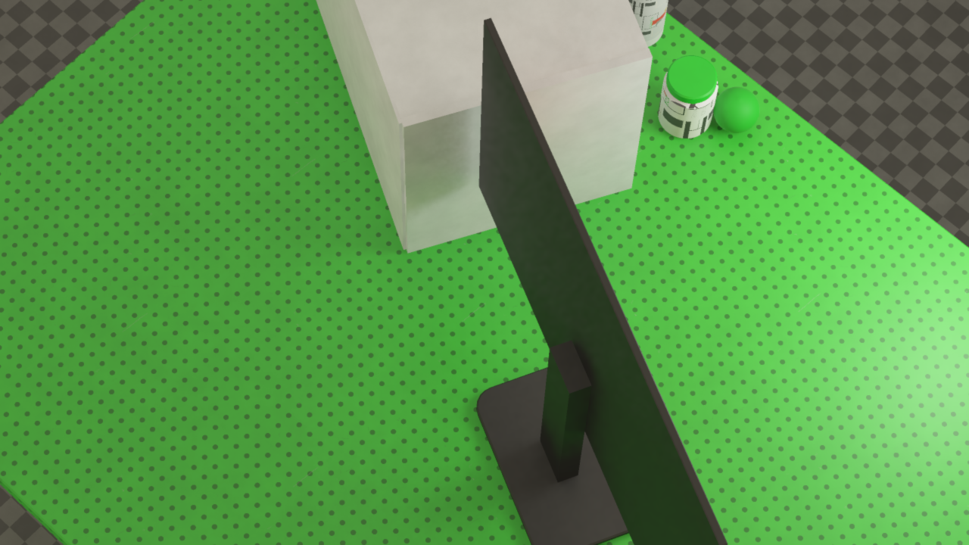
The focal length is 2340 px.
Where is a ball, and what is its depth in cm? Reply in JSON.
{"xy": [736, 110], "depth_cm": 283.2}
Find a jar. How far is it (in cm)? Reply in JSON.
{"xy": [688, 97], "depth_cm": 278.5}
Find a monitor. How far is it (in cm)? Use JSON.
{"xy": [581, 360], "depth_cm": 245.0}
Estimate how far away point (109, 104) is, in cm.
288.2
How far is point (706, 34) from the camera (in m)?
3.90
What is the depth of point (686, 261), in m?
2.80
